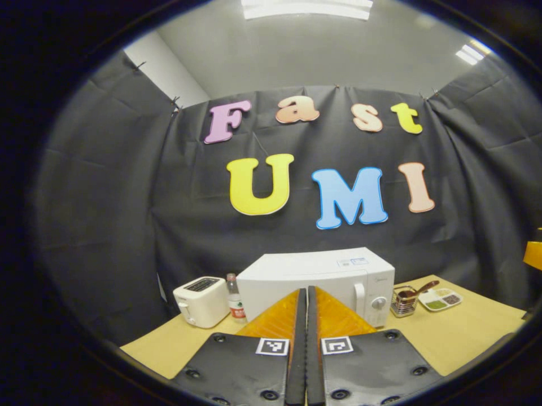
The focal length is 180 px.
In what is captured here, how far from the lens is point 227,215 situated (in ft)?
2.870

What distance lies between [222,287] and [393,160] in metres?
1.092

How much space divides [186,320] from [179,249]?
0.475m

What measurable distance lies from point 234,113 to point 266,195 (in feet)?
2.327

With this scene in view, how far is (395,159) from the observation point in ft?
2.604

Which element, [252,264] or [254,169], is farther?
[254,169]

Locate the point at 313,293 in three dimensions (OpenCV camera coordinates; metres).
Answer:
(0.030, 0.082, 0.124)

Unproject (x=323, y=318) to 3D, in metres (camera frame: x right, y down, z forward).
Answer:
(0.029, 0.082, 0.087)

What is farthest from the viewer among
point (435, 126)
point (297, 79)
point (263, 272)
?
point (297, 79)

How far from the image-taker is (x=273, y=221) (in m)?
0.844

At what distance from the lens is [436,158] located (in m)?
0.734

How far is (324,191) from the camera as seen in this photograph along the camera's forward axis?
2.718 feet

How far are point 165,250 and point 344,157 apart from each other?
1.142 m

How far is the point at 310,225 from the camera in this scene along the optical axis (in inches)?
31.87

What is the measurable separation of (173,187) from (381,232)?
1143mm

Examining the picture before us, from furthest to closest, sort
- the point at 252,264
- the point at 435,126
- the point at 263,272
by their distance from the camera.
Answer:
the point at 435,126 > the point at 252,264 > the point at 263,272

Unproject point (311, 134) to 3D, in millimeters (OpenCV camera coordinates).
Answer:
(208, -433, 915)

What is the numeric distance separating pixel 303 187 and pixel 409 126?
34.17 inches

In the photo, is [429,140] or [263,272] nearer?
[263,272]

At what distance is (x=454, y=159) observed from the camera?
66.1cm

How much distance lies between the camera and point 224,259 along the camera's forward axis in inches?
32.99

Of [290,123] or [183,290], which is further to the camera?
[290,123]

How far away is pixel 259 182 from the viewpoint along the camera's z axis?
0.893 meters
